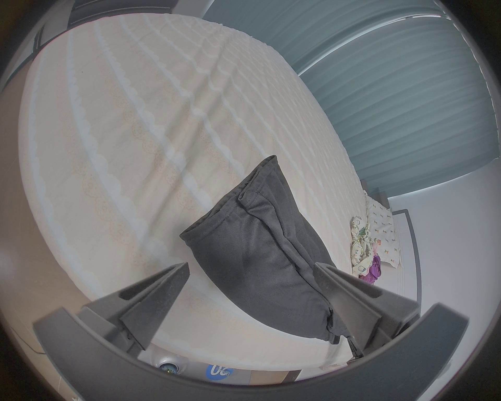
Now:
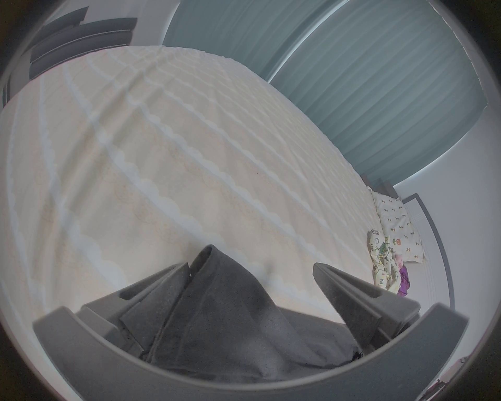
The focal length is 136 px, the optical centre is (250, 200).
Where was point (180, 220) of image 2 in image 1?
[257, 142]
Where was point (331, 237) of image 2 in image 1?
[324, 195]
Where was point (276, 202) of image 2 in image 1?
[297, 157]
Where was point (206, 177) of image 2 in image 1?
[266, 129]
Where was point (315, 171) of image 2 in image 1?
[322, 154]
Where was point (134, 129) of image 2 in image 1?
[230, 90]
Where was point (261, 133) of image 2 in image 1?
[292, 117]
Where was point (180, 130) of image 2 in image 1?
[252, 100]
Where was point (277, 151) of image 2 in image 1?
[300, 131]
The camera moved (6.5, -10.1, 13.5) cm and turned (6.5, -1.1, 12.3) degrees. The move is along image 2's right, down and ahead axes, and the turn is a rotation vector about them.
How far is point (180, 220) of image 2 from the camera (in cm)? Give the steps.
Match in image 1: (257, 142)
Lens distortion: small
Without the rotation = (257, 142) rotated by (-6.5, 1.1, -12.3) degrees = (249, 159)
Shift in x = 249 - 180 = 69 px
Pixels from centre = 249 - 250 = -1 px
Depth = (focal length * move right - pixels from centre * move ahead) / shift = (136 * 6.5 - (-1) * 13.5) / 69 = (884 - (-13.5)) / 69 = 897.5 / 69 = 13.0 cm
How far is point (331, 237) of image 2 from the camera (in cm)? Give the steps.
Match in image 1: (324, 195)
Lens distortion: too large to triangulate
Depth by eye ~ 25.7 cm
